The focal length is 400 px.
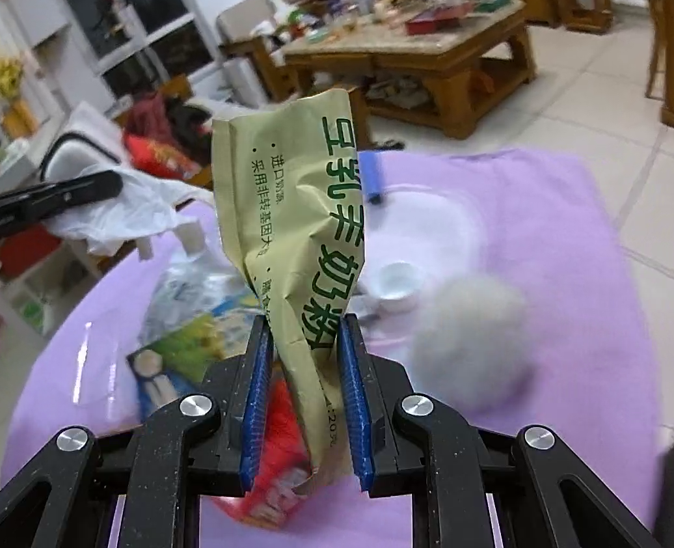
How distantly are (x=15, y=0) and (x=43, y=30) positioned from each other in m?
0.358

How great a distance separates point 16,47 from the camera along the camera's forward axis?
1.347 meters

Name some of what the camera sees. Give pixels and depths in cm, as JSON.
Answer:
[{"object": "red wrapper", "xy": [277, 424], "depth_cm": 19.1}, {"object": "tall yellow-green bag", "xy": [296, 222], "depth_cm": 12.4}, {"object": "green-and-white packet", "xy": [180, 353], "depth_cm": 23.6}, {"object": "small white cup", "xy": [397, 280], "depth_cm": 30.5}, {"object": "grey fluffy ball", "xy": [476, 339], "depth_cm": 19.6}, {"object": "counter", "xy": [524, 222], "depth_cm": 29.9}]

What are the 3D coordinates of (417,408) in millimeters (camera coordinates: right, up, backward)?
(18, -29, -83)

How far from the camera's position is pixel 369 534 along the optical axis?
18.8cm

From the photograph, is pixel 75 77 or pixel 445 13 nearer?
pixel 445 13

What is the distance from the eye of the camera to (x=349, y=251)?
0.418ft

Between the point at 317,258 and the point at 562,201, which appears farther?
the point at 562,201

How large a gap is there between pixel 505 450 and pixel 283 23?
346.2 centimetres

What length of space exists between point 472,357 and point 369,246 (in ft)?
0.567

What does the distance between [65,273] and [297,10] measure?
9.401 feet

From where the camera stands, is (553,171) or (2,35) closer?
(553,171)

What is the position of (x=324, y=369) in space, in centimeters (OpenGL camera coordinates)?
(-0.4, -2.9, -12.0)

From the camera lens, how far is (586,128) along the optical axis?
1.447 m

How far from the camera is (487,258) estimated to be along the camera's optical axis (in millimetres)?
289

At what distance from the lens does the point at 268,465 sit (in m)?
0.182

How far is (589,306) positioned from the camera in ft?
0.745

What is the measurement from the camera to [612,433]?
170 millimetres
